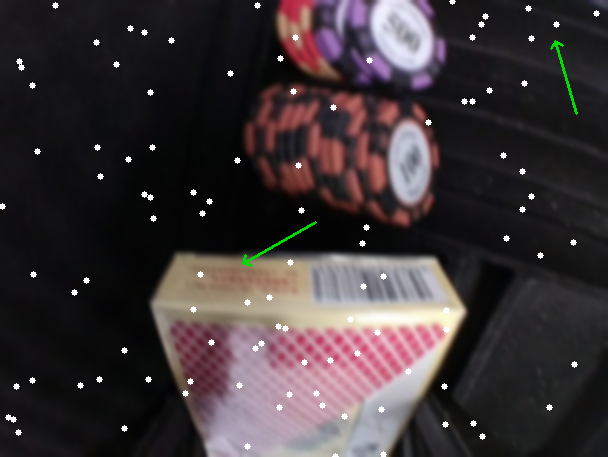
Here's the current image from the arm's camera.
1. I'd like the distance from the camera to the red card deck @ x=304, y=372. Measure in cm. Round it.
7
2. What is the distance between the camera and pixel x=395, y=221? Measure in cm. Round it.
10
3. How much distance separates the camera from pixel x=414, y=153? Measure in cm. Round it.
10
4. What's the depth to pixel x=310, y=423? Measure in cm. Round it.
7
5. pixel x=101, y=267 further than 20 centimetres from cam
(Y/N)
N
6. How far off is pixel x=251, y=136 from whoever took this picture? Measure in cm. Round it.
10
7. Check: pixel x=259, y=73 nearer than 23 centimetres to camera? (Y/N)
Y
